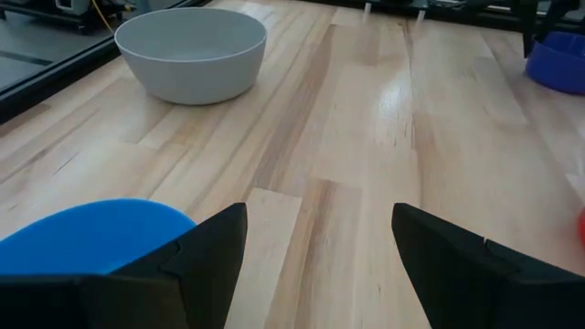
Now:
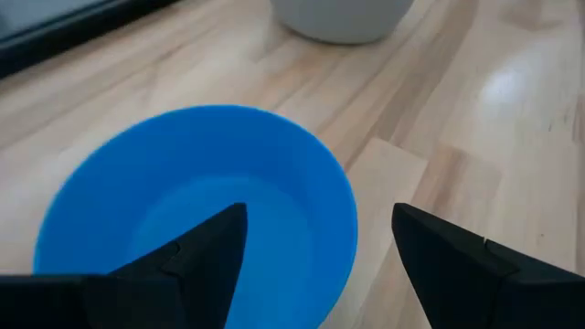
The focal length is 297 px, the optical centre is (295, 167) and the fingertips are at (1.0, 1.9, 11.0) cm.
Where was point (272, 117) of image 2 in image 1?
[149, 205]
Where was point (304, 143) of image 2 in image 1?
[180, 223]
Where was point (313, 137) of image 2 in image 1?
[186, 217]
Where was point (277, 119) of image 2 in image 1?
[153, 206]
